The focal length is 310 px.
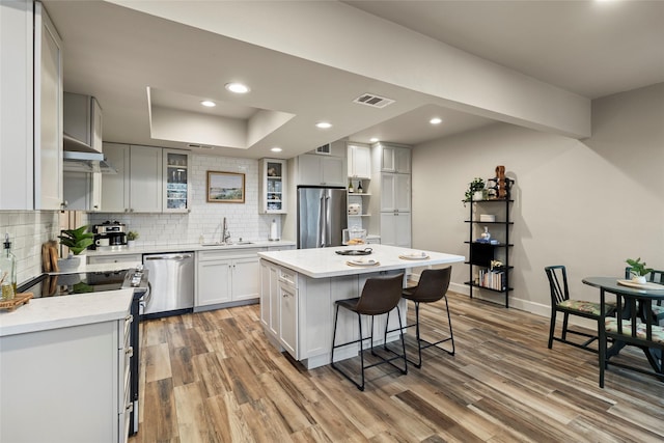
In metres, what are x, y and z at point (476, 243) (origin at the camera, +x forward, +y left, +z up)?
(4.73, -2.18, -0.33)

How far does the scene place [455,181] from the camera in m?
5.34

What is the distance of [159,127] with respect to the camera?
3.90 meters

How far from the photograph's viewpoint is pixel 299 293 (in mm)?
2654

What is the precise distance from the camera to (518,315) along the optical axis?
4.17m

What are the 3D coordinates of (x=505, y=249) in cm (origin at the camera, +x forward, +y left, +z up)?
(454, -251, -40)

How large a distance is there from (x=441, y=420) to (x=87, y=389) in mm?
2019

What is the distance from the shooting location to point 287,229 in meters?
5.26

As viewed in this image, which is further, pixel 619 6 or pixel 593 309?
pixel 593 309

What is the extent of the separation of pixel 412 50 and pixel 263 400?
109 inches

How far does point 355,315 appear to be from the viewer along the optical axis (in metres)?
2.97

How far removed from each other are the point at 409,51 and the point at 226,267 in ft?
11.6

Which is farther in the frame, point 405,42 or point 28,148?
point 405,42

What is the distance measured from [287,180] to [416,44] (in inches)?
131

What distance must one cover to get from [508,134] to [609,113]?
115 centimetres

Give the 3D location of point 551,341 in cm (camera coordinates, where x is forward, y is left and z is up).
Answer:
(315, -220, -121)

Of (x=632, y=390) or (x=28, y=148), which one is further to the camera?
(x=632, y=390)

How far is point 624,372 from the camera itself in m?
2.68

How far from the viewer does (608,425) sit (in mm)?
2018

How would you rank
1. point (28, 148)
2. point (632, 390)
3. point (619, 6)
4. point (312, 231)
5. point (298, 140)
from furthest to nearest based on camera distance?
1. point (312, 231)
2. point (298, 140)
3. point (632, 390)
4. point (619, 6)
5. point (28, 148)

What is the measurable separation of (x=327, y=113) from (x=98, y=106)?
6.37ft

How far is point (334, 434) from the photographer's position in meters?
1.94

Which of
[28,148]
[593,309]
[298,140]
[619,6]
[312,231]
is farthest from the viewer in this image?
[312,231]
